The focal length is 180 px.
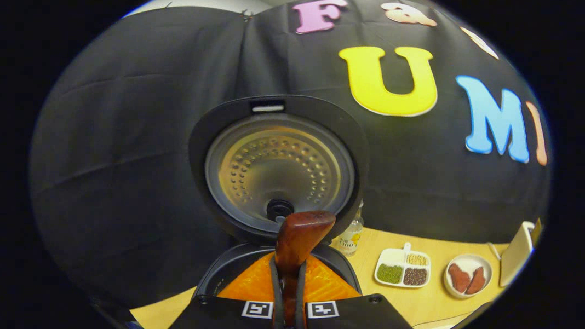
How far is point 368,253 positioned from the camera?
442 mm

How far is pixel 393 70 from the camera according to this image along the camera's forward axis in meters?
0.45

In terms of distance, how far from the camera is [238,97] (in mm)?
841

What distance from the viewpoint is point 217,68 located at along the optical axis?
29.21 inches

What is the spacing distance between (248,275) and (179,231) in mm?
748

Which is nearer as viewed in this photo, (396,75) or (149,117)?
(396,75)

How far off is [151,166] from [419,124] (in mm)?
995

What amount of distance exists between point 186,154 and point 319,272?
75.6 cm

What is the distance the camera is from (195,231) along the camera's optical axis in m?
0.67

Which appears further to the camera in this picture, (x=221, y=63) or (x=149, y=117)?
(x=221, y=63)

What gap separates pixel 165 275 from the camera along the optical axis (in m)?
0.49

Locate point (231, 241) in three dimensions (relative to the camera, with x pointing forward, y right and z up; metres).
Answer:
(0.817, -0.327, -0.462)

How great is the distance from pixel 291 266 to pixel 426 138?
1.929ft

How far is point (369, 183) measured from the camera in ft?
1.90

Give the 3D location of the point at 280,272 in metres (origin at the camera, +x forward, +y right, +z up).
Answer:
(0.099, -0.008, -0.084)

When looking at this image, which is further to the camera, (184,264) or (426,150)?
(184,264)

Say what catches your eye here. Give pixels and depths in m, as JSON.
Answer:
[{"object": "spoon", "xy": [298, 236], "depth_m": 0.090}]

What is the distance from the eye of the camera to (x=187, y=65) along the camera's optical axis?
61.0 centimetres
